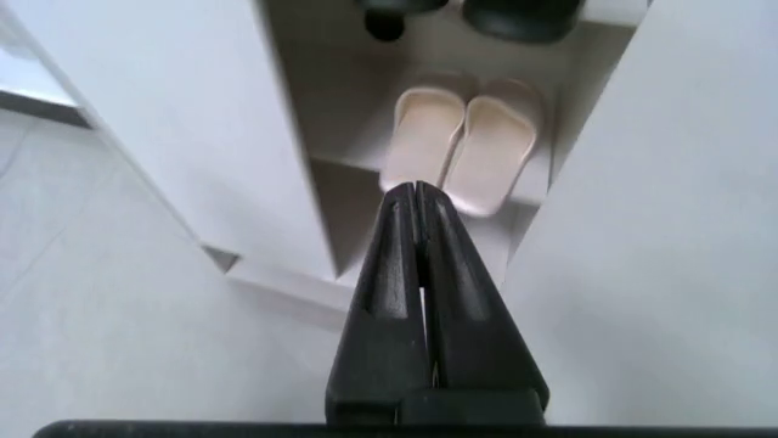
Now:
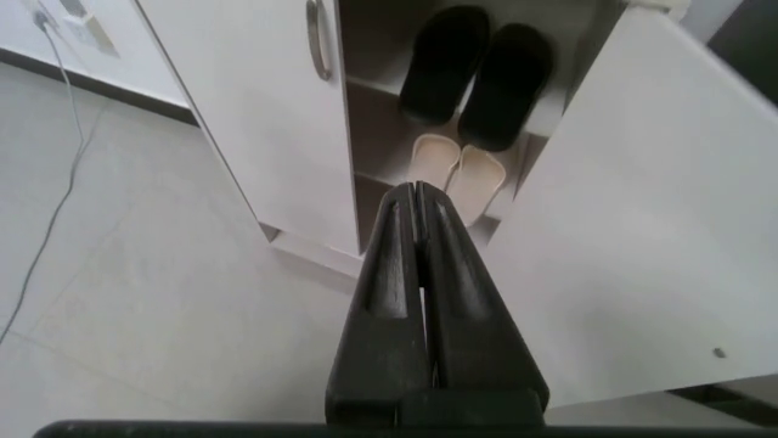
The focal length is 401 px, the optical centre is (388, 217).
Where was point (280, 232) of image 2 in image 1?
[237, 259]
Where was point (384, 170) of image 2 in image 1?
[357, 148]
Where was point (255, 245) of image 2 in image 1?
[208, 277]
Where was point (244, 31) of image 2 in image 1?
out of view
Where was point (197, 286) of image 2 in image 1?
[131, 338]
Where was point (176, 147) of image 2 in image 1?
[114, 167]
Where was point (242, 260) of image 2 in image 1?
[191, 299]
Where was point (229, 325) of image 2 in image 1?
[171, 388]
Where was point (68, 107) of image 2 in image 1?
out of view
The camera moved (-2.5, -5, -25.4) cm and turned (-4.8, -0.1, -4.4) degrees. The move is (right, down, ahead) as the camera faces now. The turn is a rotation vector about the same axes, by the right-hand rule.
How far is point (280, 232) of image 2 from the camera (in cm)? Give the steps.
Match in image 1: (237, 259)
Lens distortion: small
Corrected for the turn = (237, 259) rotated by (4.8, 0.1, 4.4) degrees = (237, 214)
Shift in x = 237 − 280 = -43 px
Pixels from centre = 237 − 388 = -151 px
Depth = (focal length × move right − pixels from centre × move ahead) ÷ shift = (401 × (-2.5) − (-151) × (-25.4)) ÷ (-43) = (-1002.5 − 3835.4) ÷ (-43) = -4837.9 ÷ (-43) = 112.5 cm
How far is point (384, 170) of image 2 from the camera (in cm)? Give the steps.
Match in image 1: (357, 148)
Lens distortion: small
Corrected for the turn = (357, 148) rotated by (4.8, 0.1, 4.4) degrees = (364, 111)
Shift in y = 111 − 170 = -59 px
Pixels from centre = 111 − 217 = -106 px
Depth = (focal length × move down − pixels from centre × move ahead) ÷ shift = (401 × (-5) − (-106) × (-25.4)) ÷ (-59) = (-2005 − 2692.4) ÷ (-59) = -4697.4 ÷ (-59) = 79.6 cm
